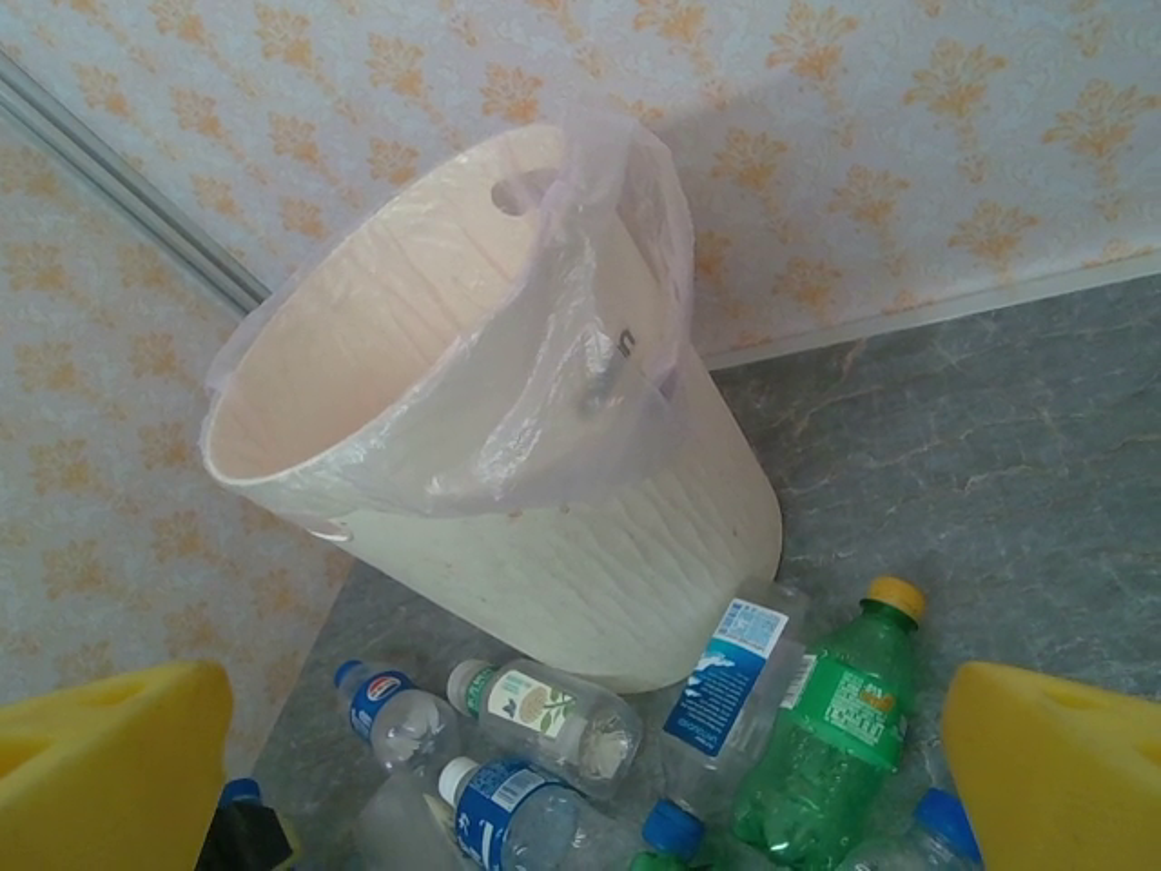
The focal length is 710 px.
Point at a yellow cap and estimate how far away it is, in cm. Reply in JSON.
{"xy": [893, 590], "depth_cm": 39.0}
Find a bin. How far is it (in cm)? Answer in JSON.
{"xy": [478, 400], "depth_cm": 28.6}
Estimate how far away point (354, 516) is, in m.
0.322
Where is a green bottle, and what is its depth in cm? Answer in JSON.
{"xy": [804, 799], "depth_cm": 34.4}
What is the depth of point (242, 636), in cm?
76.0
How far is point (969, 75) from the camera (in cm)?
44.7
